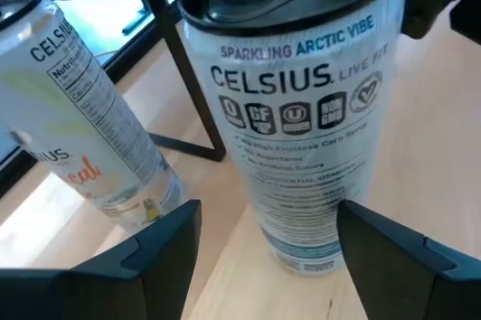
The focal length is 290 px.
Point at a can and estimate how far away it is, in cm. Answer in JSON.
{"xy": [26, 74], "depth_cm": 11.5}
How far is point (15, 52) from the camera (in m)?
0.110
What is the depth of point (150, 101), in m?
0.326
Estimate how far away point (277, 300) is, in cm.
16.8
